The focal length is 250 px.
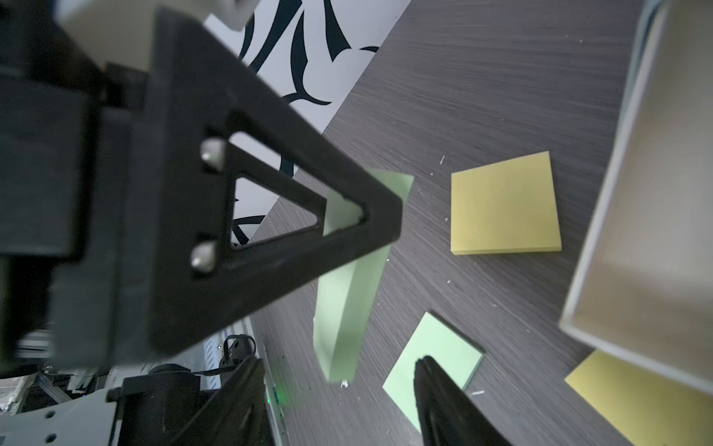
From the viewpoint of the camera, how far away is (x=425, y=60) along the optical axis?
1.141 feet

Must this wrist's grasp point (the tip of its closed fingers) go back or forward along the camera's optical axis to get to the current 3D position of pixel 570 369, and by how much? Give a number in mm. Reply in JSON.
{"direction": "forward", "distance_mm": 66}

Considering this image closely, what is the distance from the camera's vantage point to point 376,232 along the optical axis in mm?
85

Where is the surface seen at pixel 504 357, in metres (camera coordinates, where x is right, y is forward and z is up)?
(0.119, 0.184, -0.091)

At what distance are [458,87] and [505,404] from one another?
29.6 cm

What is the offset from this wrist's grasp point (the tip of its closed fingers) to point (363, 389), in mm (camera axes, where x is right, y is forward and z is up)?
(19, 151, -101)

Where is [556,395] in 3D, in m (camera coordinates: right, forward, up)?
(0.138, 0.162, -0.103)

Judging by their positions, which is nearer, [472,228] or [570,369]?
[570,369]

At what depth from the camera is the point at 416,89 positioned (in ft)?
1.12

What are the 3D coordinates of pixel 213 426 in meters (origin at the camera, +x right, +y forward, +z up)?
(-0.030, 0.058, -0.044)

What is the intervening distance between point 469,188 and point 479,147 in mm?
48

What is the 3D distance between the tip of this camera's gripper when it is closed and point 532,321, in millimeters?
163

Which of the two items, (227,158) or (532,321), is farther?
(532,321)

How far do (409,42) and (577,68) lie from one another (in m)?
0.24

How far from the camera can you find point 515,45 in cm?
26.4

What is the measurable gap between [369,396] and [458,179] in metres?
0.21

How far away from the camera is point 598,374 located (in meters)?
0.14

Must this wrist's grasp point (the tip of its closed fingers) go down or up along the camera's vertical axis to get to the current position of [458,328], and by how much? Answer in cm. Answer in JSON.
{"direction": "down", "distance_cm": 3.1}

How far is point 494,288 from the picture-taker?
0.20 metres

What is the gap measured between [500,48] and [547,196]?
0.18m

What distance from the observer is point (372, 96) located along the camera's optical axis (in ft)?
1.31

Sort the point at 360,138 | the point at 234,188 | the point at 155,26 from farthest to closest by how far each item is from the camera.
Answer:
the point at 360,138, the point at 234,188, the point at 155,26

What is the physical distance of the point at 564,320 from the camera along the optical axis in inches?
2.87

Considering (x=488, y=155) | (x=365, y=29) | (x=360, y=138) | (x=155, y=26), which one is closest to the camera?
(x=155, y=26)

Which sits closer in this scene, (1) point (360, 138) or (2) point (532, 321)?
(2) point (532, 321)

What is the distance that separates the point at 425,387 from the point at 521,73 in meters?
0.29

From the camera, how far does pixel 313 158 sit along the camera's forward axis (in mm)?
68
